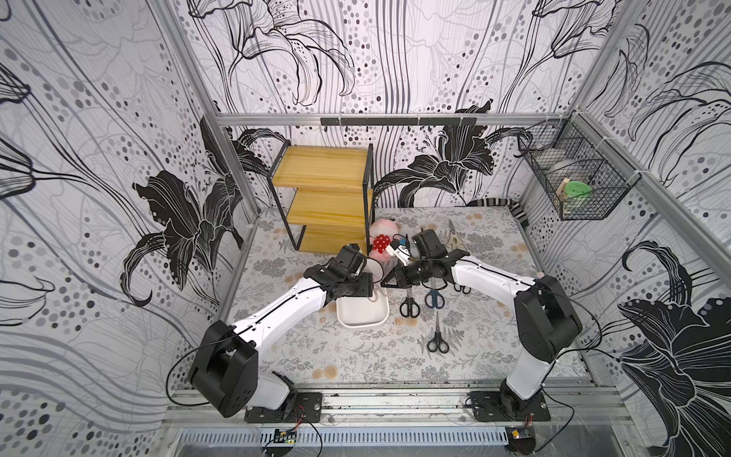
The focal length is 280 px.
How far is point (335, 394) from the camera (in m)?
0.784
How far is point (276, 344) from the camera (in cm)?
87.0
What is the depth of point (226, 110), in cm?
92.4
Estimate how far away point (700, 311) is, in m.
0.579
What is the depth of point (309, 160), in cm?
93.1
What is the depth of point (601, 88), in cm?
83.5
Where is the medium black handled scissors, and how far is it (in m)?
(437, 343), 0.858 m
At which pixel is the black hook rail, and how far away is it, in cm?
(324, 121), 92.1 cm
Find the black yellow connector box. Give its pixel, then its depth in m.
(521, 440), 0.725 m
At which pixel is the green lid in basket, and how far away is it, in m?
(573, 188), 0.812 m
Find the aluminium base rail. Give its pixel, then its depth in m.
(375, 404), 0.767 m
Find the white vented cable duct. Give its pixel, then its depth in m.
(441, 436), 0.710 m
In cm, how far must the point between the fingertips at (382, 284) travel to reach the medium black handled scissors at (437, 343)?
25.0
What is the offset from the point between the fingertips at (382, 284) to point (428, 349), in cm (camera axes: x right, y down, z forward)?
14.1, 19.9, -0.1
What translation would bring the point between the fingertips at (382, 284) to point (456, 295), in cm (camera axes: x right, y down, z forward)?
26.2, 5.8, 11.6
